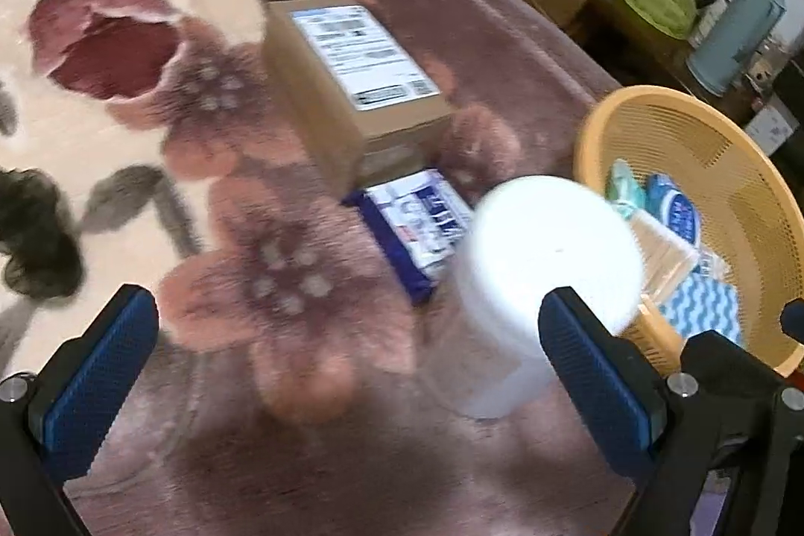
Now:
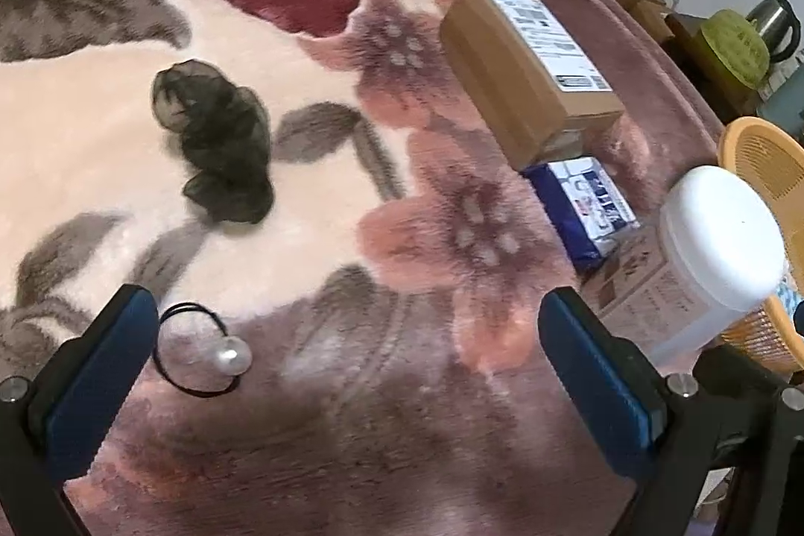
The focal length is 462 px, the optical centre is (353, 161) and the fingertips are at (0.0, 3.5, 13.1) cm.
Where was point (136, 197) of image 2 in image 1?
out of view
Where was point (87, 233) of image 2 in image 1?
out of view
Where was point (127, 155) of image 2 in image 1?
out of view
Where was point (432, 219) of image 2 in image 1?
[229, 272]
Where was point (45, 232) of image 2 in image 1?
out of view
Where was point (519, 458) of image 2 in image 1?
[339, 510]
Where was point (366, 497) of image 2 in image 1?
out of view
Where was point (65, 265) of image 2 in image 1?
out of view
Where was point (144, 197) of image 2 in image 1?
out of view
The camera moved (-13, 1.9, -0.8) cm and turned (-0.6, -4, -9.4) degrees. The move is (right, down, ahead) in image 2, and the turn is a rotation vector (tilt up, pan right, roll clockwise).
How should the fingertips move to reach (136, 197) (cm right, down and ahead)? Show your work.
In image 1: out of view, so can't triangulate
Estimated depth ≈ 27.8 cm
Right of the camera ≈ -14.2 cm
Down from the camera ≈ 2.4 cm
Offset = (right, down, depth) − fingertips = (-14.2, 2.4, 27.8) − (0.0, 3.5, 13.1) = (-14.2, -1.1, 14.7) cm
If I closed now, would that point be between the fingertips? no
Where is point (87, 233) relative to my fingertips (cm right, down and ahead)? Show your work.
In image 1: out of view, so can't triangulate
Estimated depth ≈ 25.2 cm
Right of the camera ≈ -16.7 cm
Down from the camera ≈ 4.5 cm
Offset = (right, down, depth) − fingertips = (-16.7, 4.5, 25.2) − (0.0, 3.5, 13.1) = (-16.7, 1.0, 12.1) cm
If I closed now, would that point be between the fingertips? no
